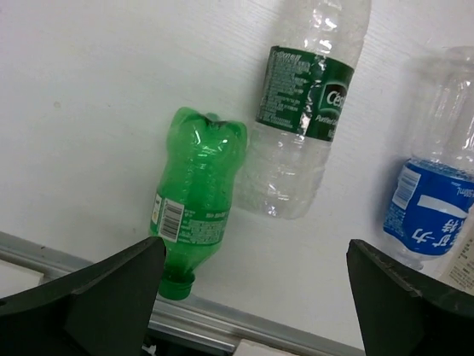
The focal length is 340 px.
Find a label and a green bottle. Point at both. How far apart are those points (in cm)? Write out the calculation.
Label: at (305, 87), depth ~ 22.5 cm
Green bottle: at (205, 145), depth ~ 22.9 cm
Offset across the image ~ 7.8 cm
Depth offset = 22.9 - 22.5 = 0.4 cm
Total distance = sqrt(offset across the image**2 + depth offset**2) = sqrt(7.8**2 + 0.4**2) = 7.8 cm
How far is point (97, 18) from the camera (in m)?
0.252
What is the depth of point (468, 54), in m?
0.286
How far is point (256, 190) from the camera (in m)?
0.258
